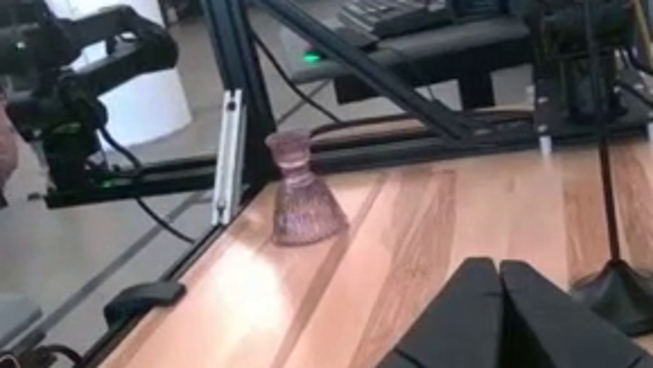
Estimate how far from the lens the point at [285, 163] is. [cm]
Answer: 66 cm.
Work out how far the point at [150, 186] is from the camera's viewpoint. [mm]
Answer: 880 mm.
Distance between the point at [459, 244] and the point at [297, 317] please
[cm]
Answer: 14 cm.
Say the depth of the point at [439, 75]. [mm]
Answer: 1074 mm.
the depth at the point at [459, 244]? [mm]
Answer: 574 mm.
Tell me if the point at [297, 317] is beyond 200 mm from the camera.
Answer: Yes.
